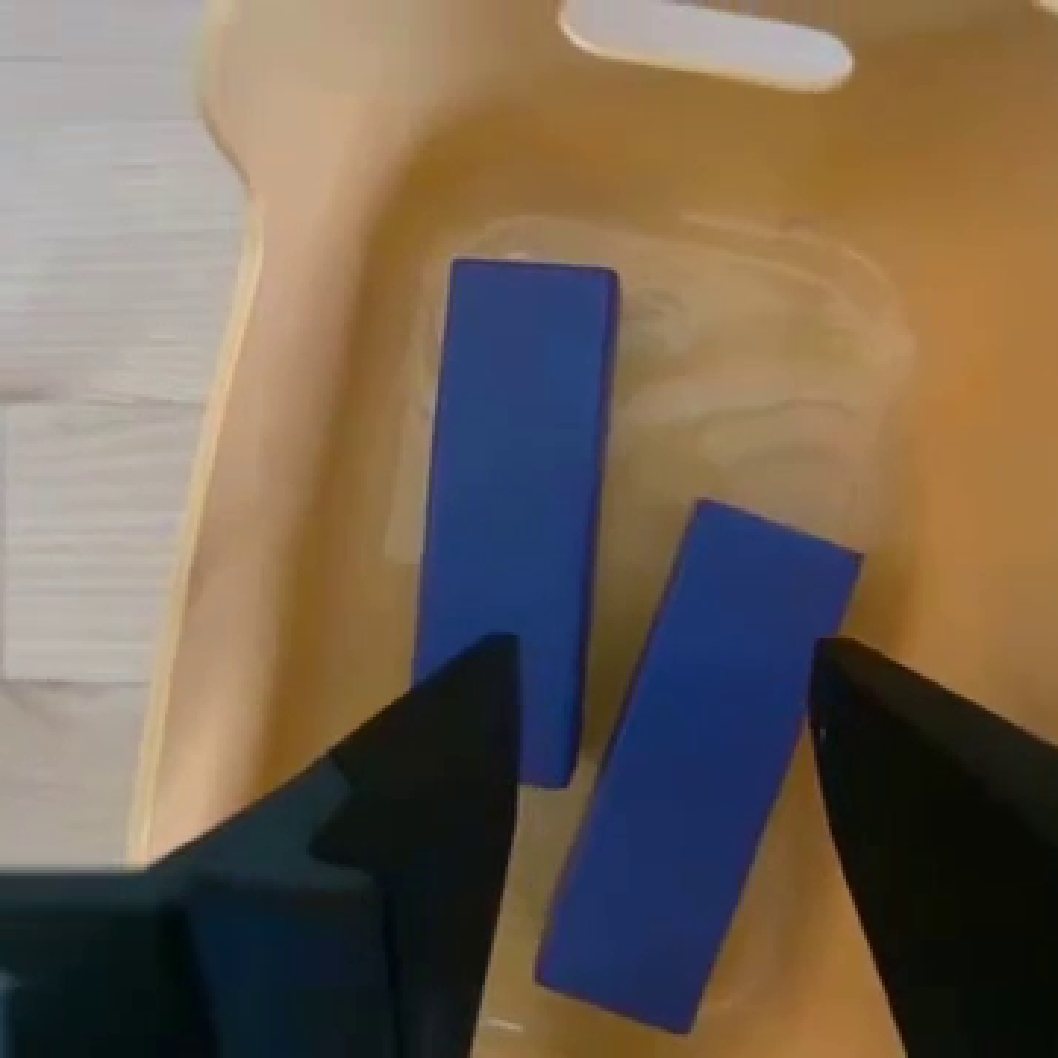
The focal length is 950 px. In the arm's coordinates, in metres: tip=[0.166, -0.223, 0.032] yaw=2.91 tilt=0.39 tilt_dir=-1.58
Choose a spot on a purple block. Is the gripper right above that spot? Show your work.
Purple block: pixel (689, 747)
Going straight down, the gripper lands at: (666, 653)
Gap right in the picture ≈ 0.003 m
Gap up in the picture ≈ -0.014 m
Picture right, in the arm's axes = (cos(yaw), sin(yaw)) = (cos(2.91), sin(2.91)) = (-0.973, 0.230)
Picture up, in the arm's axes = (-sin(yaw), cos(yaw)) = (-0.230, -0.973)
Move = gap right × picture right + gap up × picture up = 0.003 × (-0.973, 0.230) + (-0.014) × (-0.230, -0.973) = (0.000, 0.014) m
Target = tip + move = (0.166, -0.223) + (0.000, 0.014) = (0.166, -0.209) m
Distance to move = √(0.000² + 0.014²) = 0.014 m
Lined up (within 0.02 m)? 0.014 < 0.02, so yes
